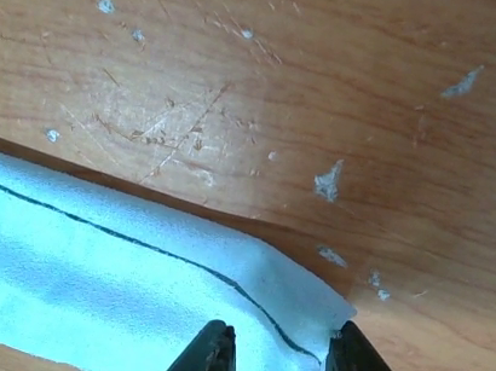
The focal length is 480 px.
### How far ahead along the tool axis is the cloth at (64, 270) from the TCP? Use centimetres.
1.9 cm

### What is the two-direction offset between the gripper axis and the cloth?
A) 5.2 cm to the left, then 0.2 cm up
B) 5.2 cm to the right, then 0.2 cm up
A

